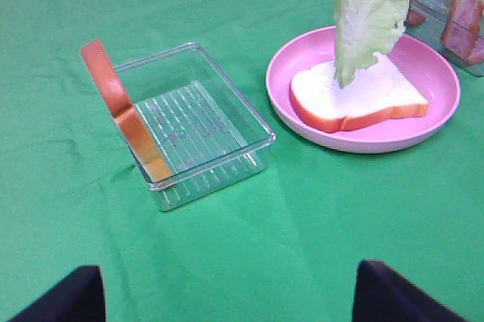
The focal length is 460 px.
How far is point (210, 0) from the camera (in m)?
0.713
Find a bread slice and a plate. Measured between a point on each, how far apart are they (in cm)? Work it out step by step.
Bread slice: at (379, 95), depth ≈ 50.1 cm
Plate: at (416, 60), depth ≈ 55.0 cm
Difference across the image ≈ 7.8 cm
Depth difference = 55.0 - 50.1 = 4.9 cm
Total distance = √(difference across the image² + depth difference²) = √(7.8² + 4.9²) = 9.2 cm
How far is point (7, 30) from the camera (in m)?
0.684
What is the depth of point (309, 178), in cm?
46.4
